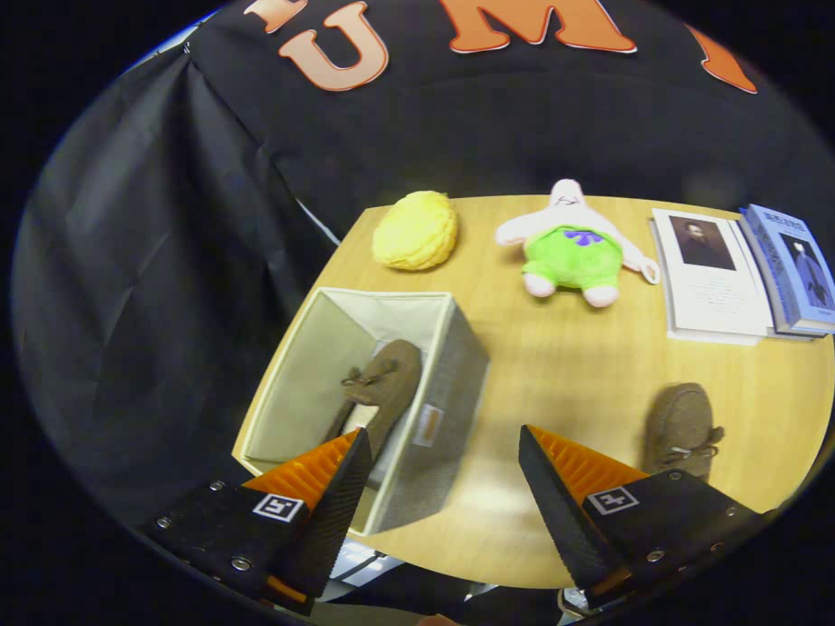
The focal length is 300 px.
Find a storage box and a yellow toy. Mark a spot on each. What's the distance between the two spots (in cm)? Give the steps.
Storage box: at (351, 320), depth ≈ 40.8 cm
Yellow toy: at (416, 233), depth ≈ 47.6 cm
Gap in the image plane ≈ 18.3 cm
Depth gap = 47.6 − 40.8 = 6.8 cm
Total distance = √(gap in the image plane² + depth gap²) = √(18.3² + 6.8²) = 19.5 cm
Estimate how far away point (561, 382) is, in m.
0.354
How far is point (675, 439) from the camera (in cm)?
20.5
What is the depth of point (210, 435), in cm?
69.4
